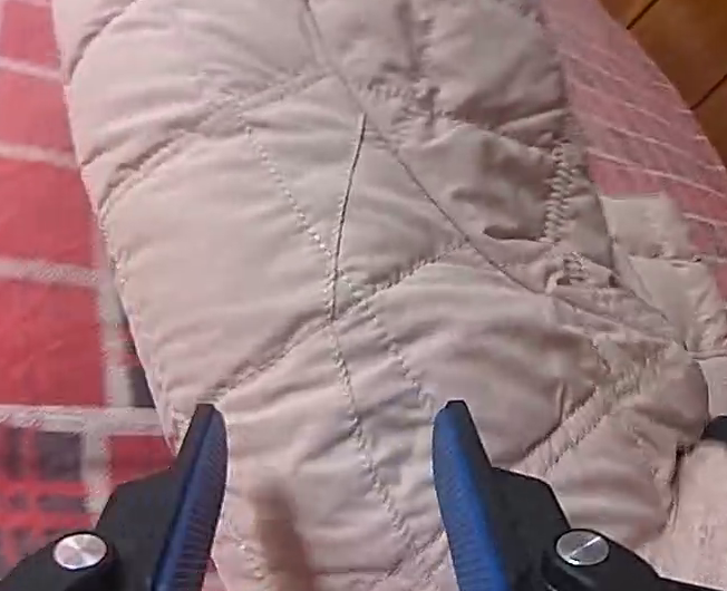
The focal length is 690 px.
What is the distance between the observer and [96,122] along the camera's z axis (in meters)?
0.175

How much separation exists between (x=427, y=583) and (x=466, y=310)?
0.064m

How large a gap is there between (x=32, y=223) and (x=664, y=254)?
1.006 ft

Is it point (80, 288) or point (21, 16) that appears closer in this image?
point (80, 288)

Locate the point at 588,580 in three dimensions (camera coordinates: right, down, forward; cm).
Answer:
(2.7, 3.5, 7.5)

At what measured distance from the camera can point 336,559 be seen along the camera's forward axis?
5.46 inches

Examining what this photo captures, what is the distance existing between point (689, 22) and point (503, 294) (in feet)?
6.559

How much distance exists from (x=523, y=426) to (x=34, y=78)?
8.59 inches

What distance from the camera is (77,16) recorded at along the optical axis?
0.599ft

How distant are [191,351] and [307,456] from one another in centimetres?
3.7

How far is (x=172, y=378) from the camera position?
0.513 feet

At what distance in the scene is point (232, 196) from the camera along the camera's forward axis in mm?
163

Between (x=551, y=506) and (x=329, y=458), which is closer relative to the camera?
(x=551, y=506)

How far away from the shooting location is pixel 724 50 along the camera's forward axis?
1.663m

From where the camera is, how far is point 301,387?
0.148 meters

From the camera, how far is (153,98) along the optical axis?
172 millimetres

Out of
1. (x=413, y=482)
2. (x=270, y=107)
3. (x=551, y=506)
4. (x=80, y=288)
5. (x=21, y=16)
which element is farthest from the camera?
(x=21, y=16)

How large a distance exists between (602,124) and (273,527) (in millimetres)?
549

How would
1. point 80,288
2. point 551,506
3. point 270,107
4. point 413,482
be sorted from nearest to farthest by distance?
1. point 551,506
2. point 413,482
3. point 270,107
4. point 80,288

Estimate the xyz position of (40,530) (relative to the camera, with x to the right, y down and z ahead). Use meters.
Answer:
(-0.084, 0.063, 0.159)

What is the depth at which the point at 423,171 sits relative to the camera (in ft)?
0.595

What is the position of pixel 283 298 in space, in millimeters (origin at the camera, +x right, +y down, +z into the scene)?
(-18, 1, 155)

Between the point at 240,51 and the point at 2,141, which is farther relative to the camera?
the point at 2,141
